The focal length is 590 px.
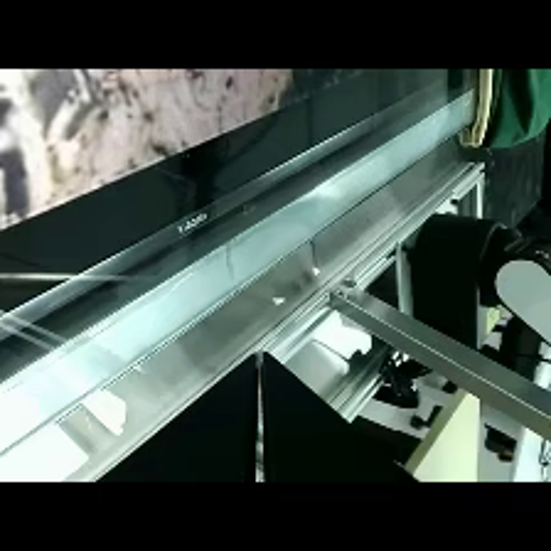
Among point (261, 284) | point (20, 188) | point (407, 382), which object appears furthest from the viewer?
point (407, 382)

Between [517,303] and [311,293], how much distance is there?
0.708 feet

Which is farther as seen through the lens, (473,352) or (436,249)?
(436,249)

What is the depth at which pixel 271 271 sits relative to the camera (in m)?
0.494

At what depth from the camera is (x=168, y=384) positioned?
42.9 centimetres

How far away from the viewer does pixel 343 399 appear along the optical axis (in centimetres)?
62.8

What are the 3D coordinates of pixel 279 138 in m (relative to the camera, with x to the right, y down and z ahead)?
(0.018, -0.119, 0.480)

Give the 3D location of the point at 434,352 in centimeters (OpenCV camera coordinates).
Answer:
(12.9, 5.0, 43.2)

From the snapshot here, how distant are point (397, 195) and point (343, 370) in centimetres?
19.9

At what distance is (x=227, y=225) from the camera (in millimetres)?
449

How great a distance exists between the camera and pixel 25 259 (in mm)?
330

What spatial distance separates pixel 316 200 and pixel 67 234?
242 millimetres

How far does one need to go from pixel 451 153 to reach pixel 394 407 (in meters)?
0.320

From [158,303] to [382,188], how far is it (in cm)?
31.2

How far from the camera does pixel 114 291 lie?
0.376 m

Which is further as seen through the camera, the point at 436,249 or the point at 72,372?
the point at 436,249

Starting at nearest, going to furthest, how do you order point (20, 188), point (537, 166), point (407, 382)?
point (20, 188) < point (407, 382) < point (537, 166)

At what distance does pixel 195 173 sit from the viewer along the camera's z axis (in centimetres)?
41.7

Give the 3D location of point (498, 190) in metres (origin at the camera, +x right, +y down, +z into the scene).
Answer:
(0.361, -0.142, 0.884)

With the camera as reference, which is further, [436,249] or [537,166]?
[537,166]

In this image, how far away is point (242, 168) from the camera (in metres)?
0.453

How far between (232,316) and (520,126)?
21.39 inches

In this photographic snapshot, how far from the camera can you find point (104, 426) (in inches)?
15.22
